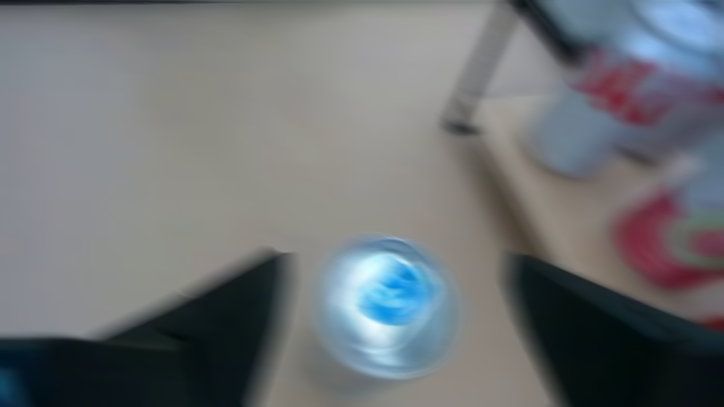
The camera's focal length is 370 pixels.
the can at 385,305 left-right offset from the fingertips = left by 0.4 cm
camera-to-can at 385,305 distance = 13.7 cm
